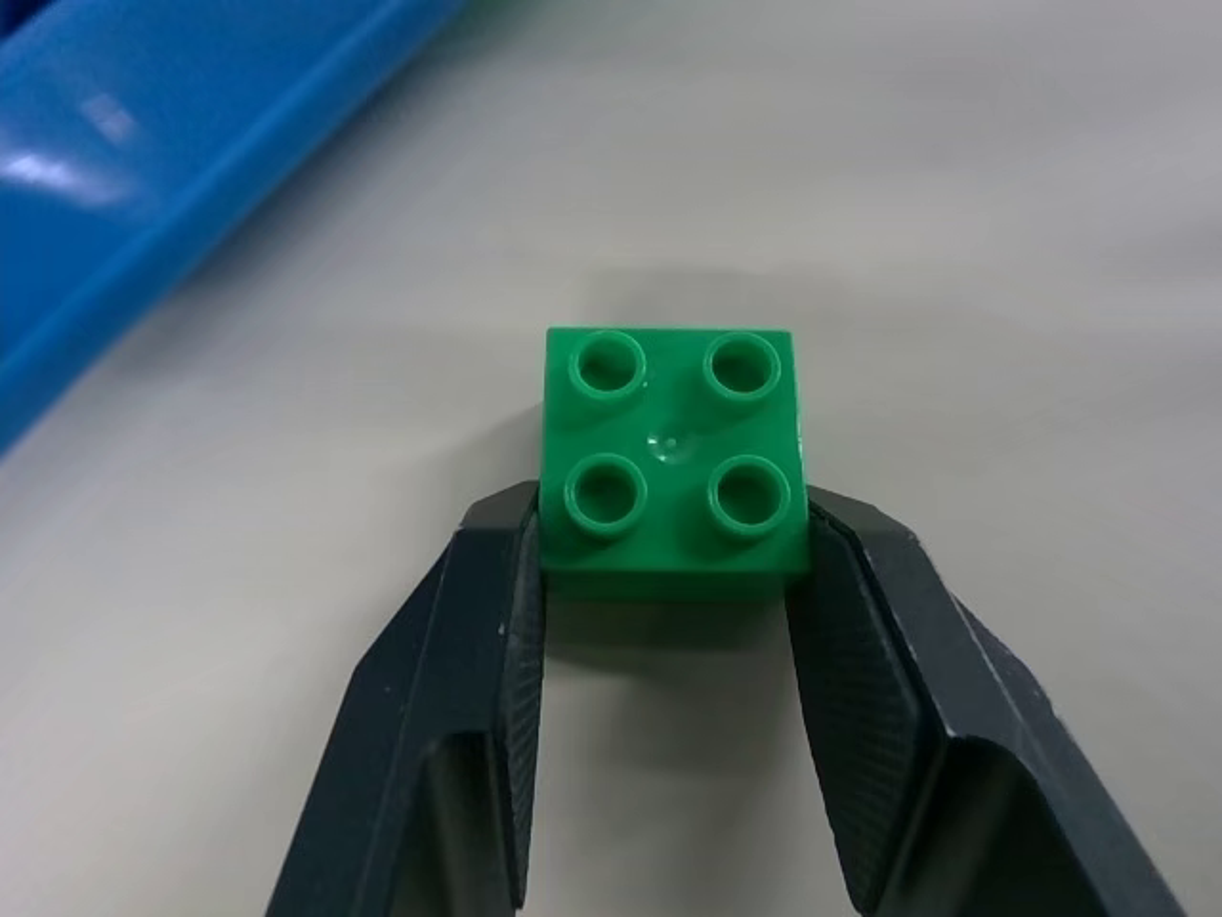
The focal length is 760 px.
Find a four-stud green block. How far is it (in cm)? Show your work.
Location: (667, 465)
Opposite edges: (543, 452), (803, 455)
Size in the image = sqrt((803 - 543)**2 + (455 - 452)**2) = 260 px
Physical size ~ 3.1 cm
Depth = focal length * physical size / size in the image = 760 * 3.1 / 260 = 9.1 cm
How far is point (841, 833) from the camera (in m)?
0.082
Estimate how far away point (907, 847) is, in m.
0.067
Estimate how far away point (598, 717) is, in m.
0.095
